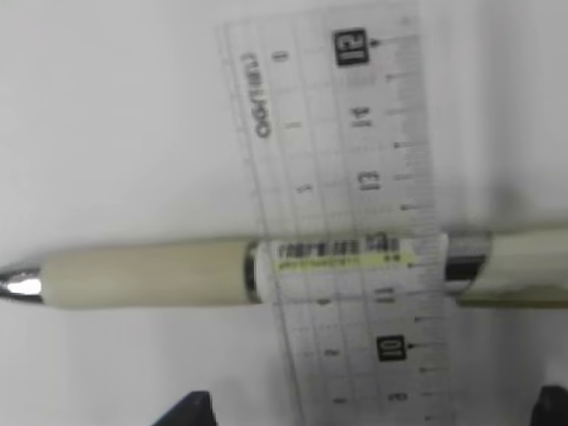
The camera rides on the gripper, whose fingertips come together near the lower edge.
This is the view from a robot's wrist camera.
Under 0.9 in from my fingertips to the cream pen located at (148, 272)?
no
